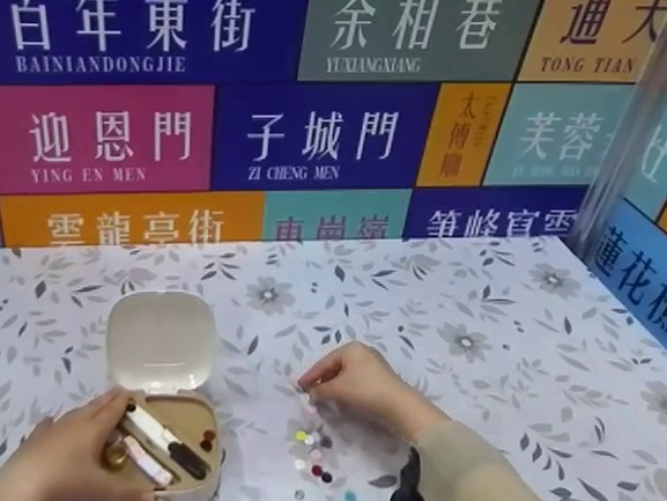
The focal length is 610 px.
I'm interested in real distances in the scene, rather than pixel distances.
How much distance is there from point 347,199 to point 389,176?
0.07 metres

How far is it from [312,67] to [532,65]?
30.6cm

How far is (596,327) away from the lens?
91.7cm

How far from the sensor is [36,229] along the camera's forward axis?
0.82 metres

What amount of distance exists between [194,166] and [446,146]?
368 mm

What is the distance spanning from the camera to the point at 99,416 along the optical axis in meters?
0.55

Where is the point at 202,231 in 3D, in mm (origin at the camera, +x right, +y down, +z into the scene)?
(-196, -27, 902)

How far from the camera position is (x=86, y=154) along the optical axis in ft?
2.57

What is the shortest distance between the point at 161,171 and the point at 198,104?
0.11m

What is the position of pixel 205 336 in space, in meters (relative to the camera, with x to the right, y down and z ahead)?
(-0.132, 0.090, 0.630)

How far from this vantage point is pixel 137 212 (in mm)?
854

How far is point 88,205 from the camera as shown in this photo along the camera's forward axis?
0.83 m

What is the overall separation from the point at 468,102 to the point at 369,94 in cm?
14.4

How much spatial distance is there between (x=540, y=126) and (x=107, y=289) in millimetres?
663

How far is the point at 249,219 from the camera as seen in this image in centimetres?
91.8

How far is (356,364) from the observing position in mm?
664

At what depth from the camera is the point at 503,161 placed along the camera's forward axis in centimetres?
97.8

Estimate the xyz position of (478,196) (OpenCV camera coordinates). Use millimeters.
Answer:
(218, -85, 1011)
